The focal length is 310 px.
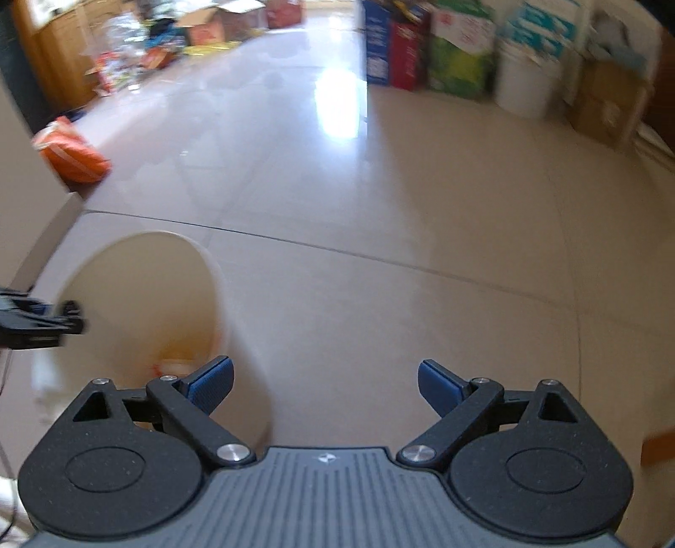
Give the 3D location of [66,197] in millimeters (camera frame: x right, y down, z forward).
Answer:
(-800, -275, 701)

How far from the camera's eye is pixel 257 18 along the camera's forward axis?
1.65 meters

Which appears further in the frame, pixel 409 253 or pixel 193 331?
pixel 409 253

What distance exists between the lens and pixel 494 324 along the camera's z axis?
50.2 cm

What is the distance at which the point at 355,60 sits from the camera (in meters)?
1.20

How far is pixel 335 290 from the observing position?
1.826 ft

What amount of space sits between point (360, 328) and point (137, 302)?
1.120ft

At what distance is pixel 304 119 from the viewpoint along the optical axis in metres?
0.88

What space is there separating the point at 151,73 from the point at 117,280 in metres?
1.97

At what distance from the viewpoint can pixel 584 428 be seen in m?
0.05

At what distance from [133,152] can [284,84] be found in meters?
0.63

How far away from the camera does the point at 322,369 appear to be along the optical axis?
485 mm

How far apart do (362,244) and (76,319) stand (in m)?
0.49

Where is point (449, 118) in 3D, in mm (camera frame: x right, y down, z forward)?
(389, -542, 865)

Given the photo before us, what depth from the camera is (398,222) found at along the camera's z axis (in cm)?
63.2

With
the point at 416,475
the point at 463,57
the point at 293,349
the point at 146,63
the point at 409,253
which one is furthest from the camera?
the point at 146,63

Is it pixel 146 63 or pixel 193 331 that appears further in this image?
pixel 146 63

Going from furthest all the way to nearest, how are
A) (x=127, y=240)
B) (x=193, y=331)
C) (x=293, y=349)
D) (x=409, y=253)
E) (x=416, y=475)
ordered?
(x=409, y=253)
(x=293, y=349)
(x=193, y=331)
(x=127, y=240)
(x=416, y=475)

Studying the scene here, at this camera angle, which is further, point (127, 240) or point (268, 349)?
point (268, 349)

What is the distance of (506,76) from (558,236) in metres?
0.69

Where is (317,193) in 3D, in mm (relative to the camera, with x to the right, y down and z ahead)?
(-22, -208, 688)

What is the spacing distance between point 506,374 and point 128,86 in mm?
2392

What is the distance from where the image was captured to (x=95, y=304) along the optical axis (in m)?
0.31
